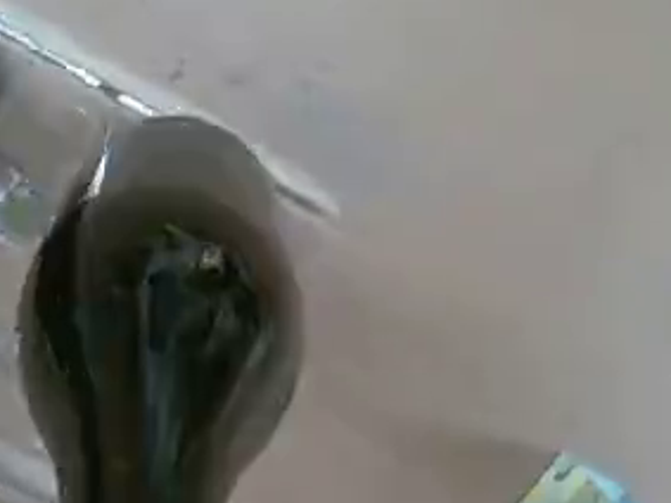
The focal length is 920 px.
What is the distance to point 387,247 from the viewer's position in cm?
56.6

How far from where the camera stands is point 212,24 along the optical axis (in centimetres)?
51.5

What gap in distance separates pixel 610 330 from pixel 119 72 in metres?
0.342

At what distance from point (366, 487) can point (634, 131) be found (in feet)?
0.884

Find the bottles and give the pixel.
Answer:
(145, 340)

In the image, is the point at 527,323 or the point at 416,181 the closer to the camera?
the point at 416,181

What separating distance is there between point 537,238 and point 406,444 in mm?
152

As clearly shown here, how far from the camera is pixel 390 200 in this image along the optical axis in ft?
1.835

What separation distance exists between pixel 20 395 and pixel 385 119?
27.2 centimetres

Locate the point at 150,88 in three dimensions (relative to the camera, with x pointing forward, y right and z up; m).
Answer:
(0.515, -0.103, 0.089)

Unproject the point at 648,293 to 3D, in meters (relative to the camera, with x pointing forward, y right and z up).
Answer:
(0.609, 0.192, -0.028)

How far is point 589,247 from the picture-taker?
59.3 cm

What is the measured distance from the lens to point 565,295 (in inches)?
23.54

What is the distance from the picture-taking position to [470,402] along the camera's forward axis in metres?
0.603

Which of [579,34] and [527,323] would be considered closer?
[579,34]

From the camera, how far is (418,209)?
22.23 inches

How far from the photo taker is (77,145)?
51.4 centimetres

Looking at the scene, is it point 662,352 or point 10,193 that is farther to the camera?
point 662,352
